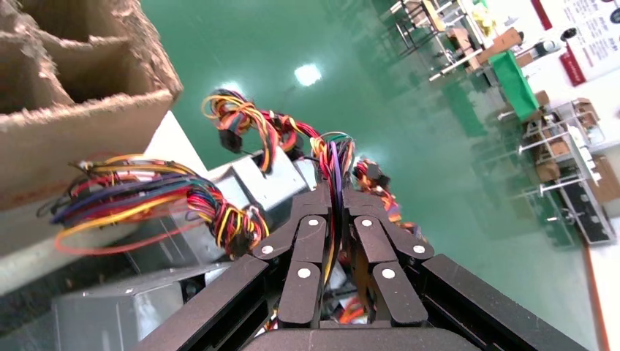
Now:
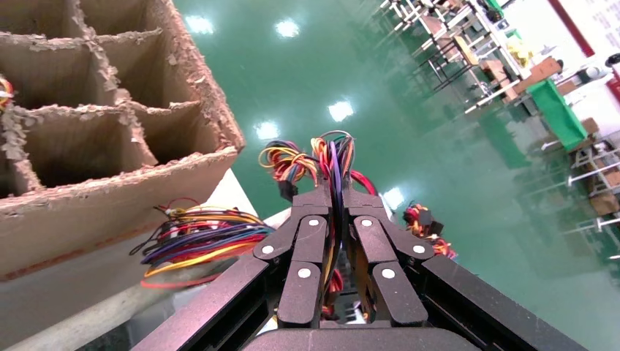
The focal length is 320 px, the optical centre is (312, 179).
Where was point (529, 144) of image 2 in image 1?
[488, 114]
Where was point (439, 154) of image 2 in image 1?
[403, 121]
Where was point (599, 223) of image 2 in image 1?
[542, 189]
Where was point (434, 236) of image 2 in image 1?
[379, 189]
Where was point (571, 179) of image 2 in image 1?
[521, 148]
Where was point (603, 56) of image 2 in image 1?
[559, 30]
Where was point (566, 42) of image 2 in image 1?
[529, 13]
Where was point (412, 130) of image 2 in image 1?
[377, 96]
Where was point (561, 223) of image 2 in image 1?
[509, 189]
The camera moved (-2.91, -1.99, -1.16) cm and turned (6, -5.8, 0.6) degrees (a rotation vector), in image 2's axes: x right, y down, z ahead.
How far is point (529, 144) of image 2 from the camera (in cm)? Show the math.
In image 1: (488, 114)
Lens distortion: small
Corrected for the turn = (488, 114) rotated by (-6, 5.8, -0.6) degrees = (529, 143)
Disparity in y = 143 − 144 = -1 px, too small to triangulate
Estimated depth ≈ 480.5 cm
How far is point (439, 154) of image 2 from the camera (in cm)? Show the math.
In image 1: (403, 121)
Lens distortion: small
Corrected for the turn = (403, 121) rotated by (-6, 5.8, -0.6) degrees = (437, 153)
Disparity in x = 437 − 439 = -2 px, too small to triangulate
Estimated depth ≈ 315.4 cm
